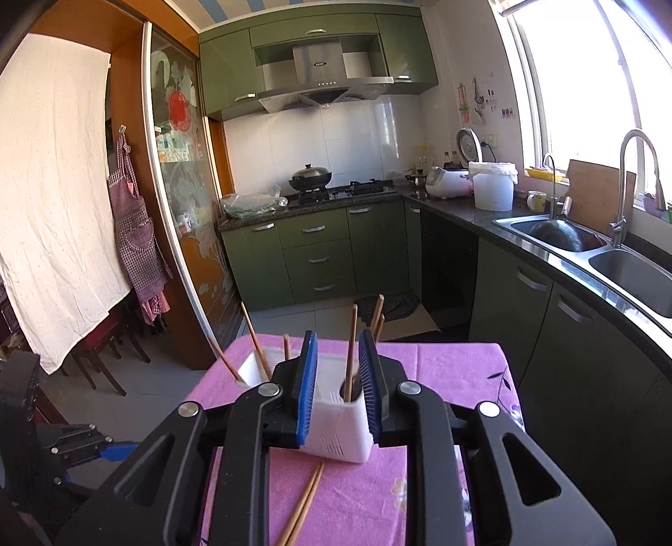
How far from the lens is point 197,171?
1.446 meters

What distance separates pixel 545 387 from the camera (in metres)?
0.534

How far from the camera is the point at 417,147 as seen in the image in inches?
80.18

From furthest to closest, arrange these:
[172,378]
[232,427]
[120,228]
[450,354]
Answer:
1. [172,378]
2. [120,228]
3. [450,354]
4. [232,427]

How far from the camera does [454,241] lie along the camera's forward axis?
1080 millimetres

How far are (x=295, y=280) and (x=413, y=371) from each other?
4.970 ft

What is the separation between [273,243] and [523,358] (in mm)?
1560

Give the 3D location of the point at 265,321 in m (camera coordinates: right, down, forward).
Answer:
(-0.546, 0.370, 1.943)

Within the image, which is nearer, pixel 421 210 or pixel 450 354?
pixel 450 354

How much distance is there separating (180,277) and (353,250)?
113.3 centimetres

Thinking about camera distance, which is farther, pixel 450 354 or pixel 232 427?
pixel 450 354

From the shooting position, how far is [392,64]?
1.424 meters

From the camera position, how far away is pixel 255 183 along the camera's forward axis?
6.726 feet

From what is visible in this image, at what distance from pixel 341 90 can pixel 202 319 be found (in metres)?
1.758

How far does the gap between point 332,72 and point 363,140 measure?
666 mm

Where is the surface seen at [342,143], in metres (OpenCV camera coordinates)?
(0.058, -1.082, 2.001)

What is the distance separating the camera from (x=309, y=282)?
188.2cm

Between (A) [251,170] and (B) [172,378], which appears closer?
(B) [172,378]

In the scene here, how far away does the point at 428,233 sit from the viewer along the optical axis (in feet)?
4.563

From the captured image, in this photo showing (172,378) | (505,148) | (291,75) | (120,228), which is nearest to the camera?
(120,228)

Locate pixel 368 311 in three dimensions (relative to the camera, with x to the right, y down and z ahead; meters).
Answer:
(0.233, 0.276, 1.843)

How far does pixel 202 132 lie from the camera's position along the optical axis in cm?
148.9

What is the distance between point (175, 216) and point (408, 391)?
142.6 cm
